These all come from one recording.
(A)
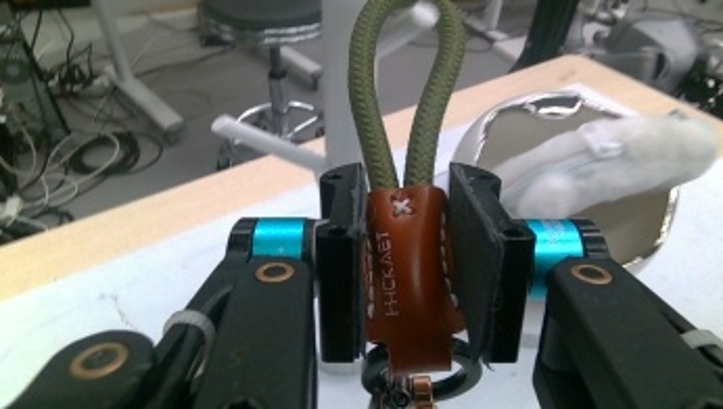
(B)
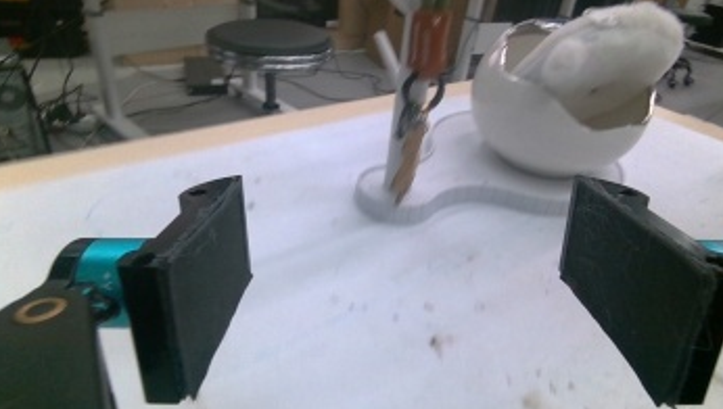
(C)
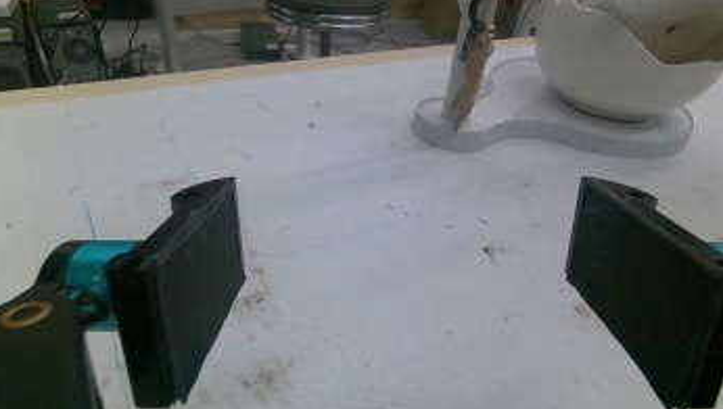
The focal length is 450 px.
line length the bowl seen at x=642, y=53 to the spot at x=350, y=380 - 11.0 in
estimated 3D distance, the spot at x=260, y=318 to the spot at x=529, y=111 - 10.2 in
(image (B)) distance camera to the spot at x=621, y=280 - 3.4 in
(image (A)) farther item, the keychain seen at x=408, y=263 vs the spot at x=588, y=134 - the spot at x=588, y=134
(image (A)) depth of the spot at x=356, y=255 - 3.2 in
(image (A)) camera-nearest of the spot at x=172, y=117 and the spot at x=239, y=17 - the spot at x=239, y=17
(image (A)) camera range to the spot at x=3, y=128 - 49.2 in
